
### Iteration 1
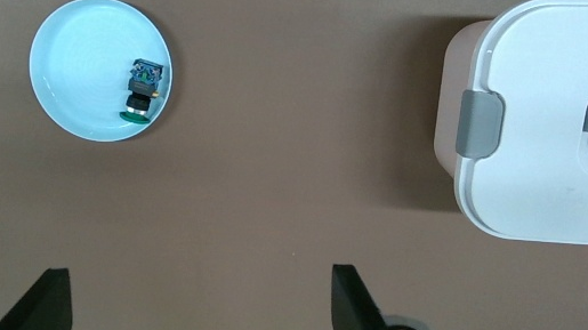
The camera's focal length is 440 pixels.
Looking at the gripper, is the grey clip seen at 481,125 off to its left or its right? It's right for the grey clip seen at 481,125.

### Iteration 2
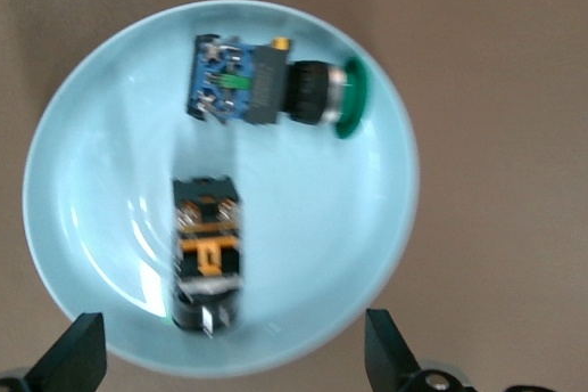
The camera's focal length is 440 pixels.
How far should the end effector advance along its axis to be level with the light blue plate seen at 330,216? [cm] Around 7.9 centimeters forward.
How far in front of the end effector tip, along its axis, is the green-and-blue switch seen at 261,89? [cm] That'd be 2.8 centimeters.
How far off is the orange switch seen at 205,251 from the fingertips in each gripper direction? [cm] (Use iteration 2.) Travel 1.6 centimeters left, 1.6 centimeters up and 3.3 centimeters forward.
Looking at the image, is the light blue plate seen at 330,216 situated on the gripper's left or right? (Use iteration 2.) Right, no doubt.
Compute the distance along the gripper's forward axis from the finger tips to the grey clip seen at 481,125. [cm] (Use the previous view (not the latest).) 25.3 centimeters in the pointing direction.
